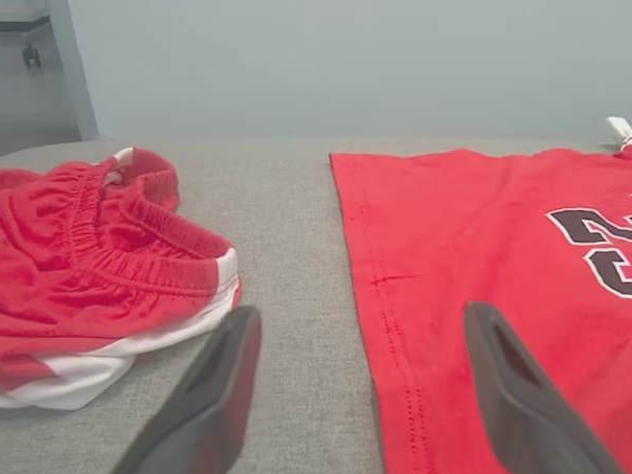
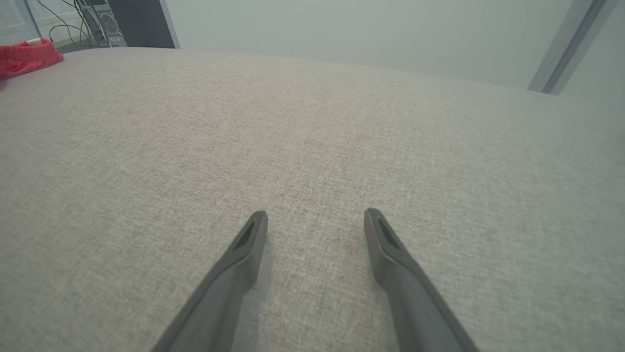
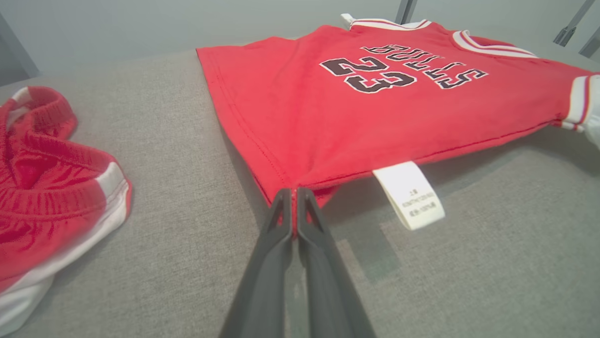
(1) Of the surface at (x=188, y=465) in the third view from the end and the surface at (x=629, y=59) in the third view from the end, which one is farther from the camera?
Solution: surface at (x=629, y=59) in the third view from the end
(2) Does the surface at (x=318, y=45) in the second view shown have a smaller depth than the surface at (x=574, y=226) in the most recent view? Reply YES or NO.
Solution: NO
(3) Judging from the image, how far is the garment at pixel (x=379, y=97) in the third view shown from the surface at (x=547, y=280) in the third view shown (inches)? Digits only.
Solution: 7.1
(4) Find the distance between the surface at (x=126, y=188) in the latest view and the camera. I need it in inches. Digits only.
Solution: 6.5
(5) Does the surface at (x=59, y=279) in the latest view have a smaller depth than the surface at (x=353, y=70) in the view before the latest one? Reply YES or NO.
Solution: YES
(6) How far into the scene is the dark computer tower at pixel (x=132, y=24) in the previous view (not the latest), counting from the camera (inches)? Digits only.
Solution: 39.6
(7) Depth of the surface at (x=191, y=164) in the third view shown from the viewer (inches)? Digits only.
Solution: 7.6
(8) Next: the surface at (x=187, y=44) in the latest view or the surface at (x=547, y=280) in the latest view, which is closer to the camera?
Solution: surface at (x=547, y=280) in the latest view
